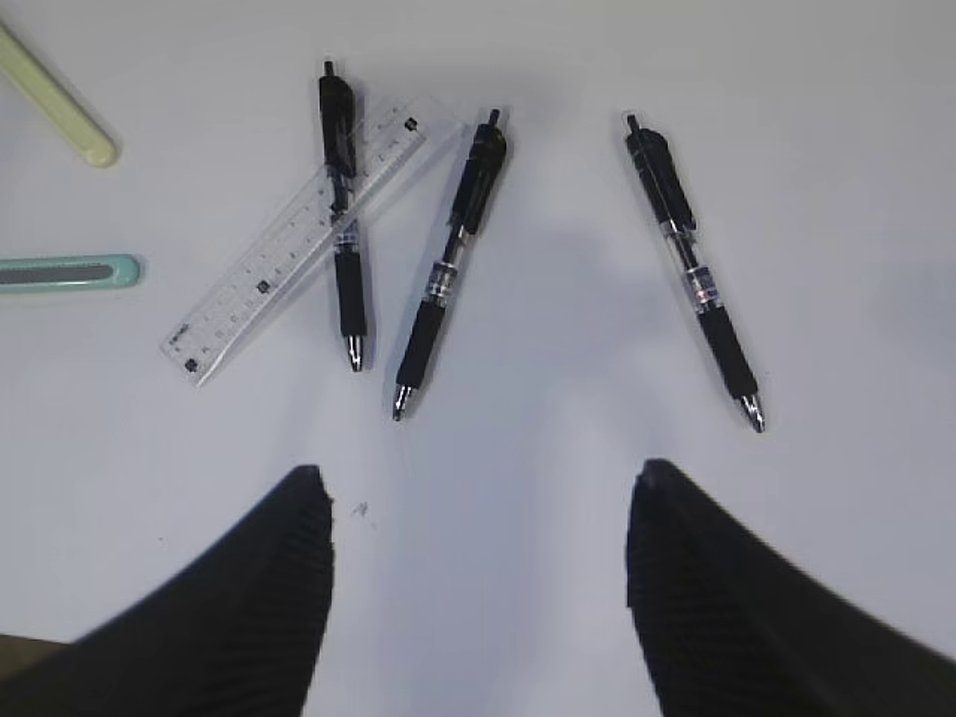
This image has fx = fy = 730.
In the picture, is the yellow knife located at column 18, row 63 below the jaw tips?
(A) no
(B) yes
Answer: A
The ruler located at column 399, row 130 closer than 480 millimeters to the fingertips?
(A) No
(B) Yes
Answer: B
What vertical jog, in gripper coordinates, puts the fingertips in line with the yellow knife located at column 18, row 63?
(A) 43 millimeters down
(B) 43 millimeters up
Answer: B
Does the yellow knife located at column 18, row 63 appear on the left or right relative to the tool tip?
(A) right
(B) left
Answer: B
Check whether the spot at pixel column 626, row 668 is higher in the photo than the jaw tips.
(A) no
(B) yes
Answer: A
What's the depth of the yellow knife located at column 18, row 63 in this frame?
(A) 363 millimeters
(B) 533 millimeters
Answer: A
